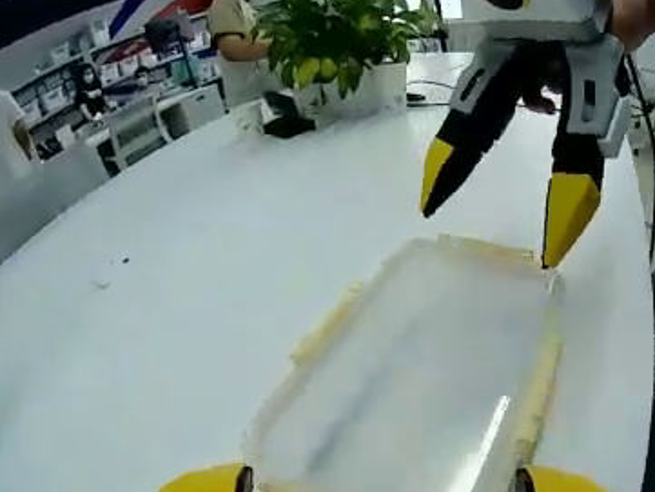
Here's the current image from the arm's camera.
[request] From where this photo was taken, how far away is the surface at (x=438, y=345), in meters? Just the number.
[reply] 0.245
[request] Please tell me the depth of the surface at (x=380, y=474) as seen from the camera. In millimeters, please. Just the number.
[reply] 180
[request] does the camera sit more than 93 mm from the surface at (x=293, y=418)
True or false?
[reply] True.
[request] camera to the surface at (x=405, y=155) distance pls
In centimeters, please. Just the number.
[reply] 55.6
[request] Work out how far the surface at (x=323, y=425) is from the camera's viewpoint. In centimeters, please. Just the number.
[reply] 21.4
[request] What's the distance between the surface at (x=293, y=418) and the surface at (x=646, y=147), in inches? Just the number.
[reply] 131.4
